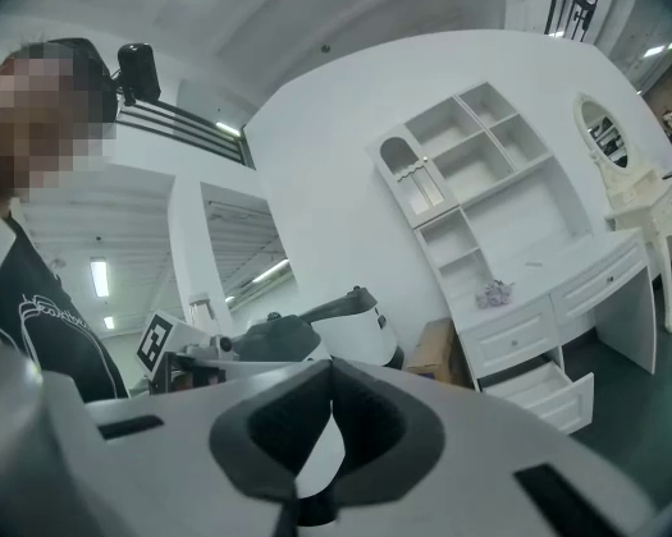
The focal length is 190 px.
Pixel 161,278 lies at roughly 243.9 cm from the camera.
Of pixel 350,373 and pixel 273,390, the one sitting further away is pixel 350,373.
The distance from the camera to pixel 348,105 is 140.5 cm.
